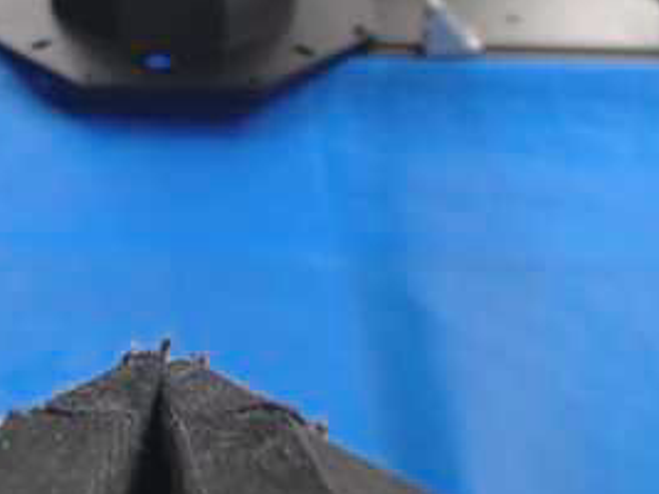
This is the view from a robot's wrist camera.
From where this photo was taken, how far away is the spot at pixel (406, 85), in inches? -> About 33.3 inches from the camera.
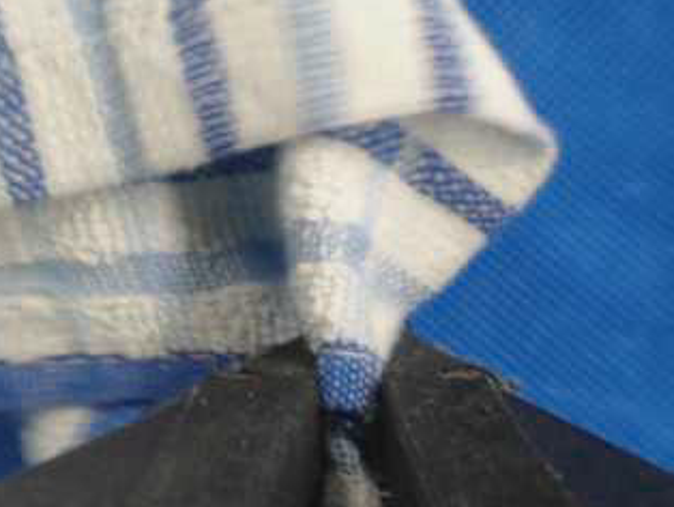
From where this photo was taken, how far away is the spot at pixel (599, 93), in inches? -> About 7.5 inches from the camera.
